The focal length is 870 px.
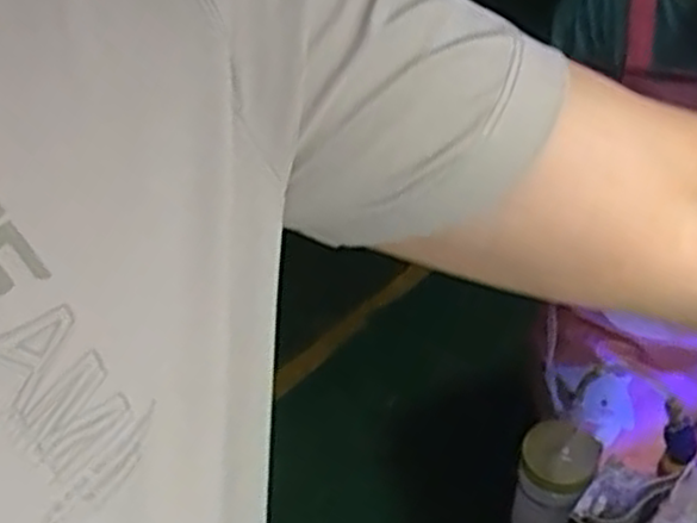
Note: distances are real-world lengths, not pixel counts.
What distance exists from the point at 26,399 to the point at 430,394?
5.579 ft

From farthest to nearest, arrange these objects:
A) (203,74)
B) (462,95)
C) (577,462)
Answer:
(577,462), (462,95), (203,74)

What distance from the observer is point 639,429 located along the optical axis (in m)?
1.022

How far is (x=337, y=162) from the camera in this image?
11.33 inches

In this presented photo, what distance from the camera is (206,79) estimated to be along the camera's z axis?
0.248 meters

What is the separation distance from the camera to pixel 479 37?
28.9 cm

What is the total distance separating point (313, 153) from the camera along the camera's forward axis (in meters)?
0.289

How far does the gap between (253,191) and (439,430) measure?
5.472 feet

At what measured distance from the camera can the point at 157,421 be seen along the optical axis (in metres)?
0.251

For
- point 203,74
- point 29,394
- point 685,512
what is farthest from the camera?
point 685,512

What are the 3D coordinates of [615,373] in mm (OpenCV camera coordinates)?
(322, 135, 1022)

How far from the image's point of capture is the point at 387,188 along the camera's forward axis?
0.950ft

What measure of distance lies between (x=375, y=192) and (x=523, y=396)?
1.550 metres

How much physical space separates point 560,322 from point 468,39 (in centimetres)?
85.3

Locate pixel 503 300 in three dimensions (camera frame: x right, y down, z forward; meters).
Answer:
(0.319, 0.081, 1.768)

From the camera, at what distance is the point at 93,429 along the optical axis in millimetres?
237

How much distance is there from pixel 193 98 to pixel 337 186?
0.065 m

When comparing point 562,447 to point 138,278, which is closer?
point 138,278

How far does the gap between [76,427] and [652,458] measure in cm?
91.8

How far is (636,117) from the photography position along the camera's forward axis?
0.319 meters

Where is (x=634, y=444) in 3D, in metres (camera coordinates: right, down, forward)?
(0.350, 0.224, 1.029)

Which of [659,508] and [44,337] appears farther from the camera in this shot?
[659,508]
